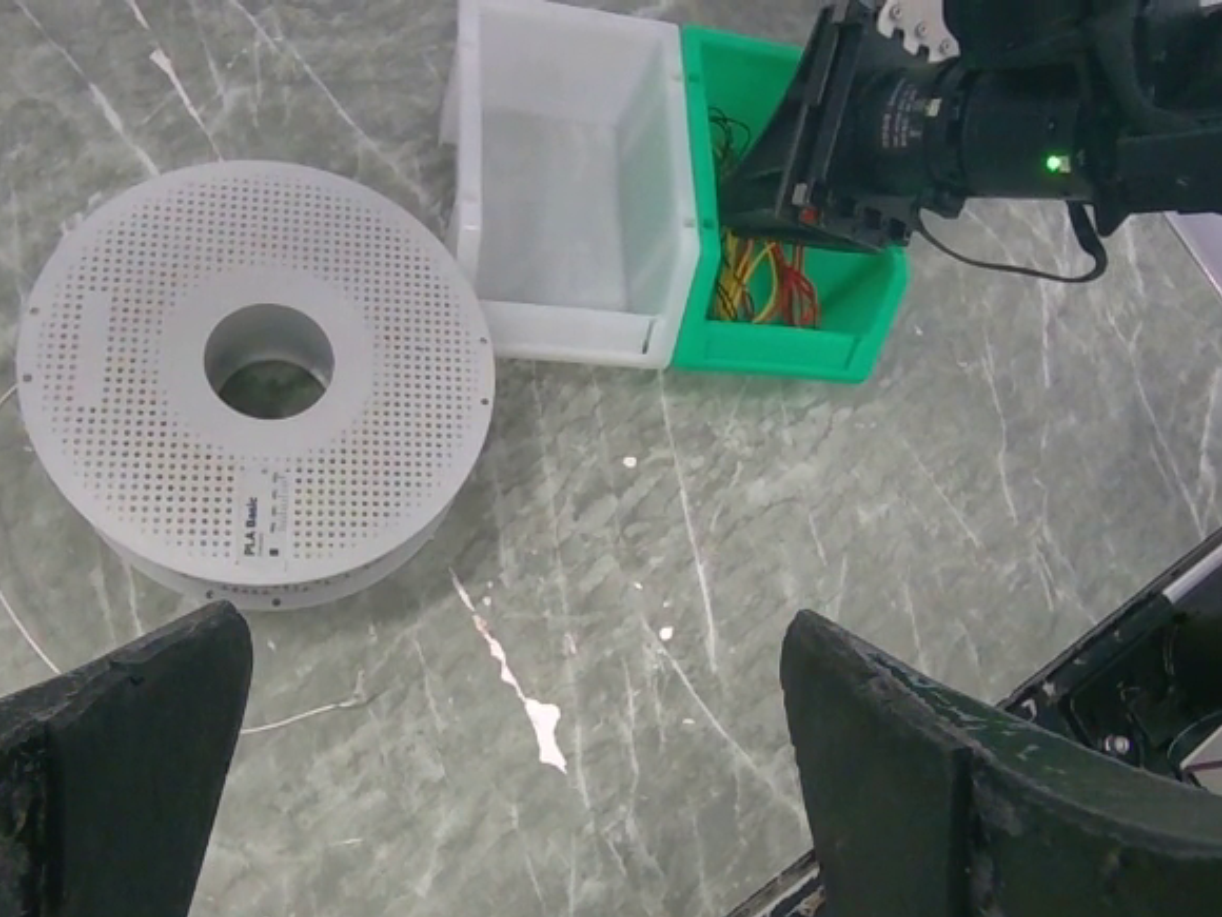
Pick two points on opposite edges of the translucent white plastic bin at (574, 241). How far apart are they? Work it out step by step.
True size ≈ 12.2 cm
Edges: (458, 184), (694, 184)
Size in the image = 694 - 458 = 236 px
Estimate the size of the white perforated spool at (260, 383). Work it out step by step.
True size ≈ 19.8 cm
Edges: (55, 255), (450, 502)
Size in the image = √((450 - 55)² + (502 - 255)²) = 466 px
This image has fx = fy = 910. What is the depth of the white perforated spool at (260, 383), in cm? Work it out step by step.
Distance = focal length × true size / size in the image = 910 × 19.8 / 466 = 38.7 cm
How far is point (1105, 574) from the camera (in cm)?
56.5
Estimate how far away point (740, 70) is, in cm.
51.1
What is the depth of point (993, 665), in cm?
52.7
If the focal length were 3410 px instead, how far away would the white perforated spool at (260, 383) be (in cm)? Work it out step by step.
Distance = focal length × true size / size in the image = 3410 × 19.8 / 466 = 144.9 cm
